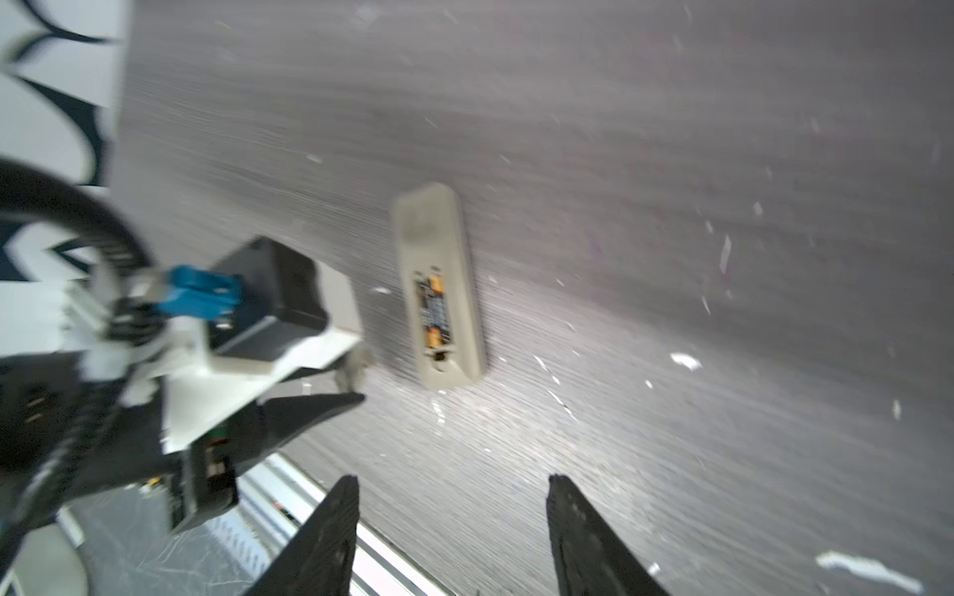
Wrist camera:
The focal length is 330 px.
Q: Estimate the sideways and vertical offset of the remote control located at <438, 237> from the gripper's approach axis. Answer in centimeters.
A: left 0.9 / up 2.2
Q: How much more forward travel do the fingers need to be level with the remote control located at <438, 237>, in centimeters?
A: 16.0
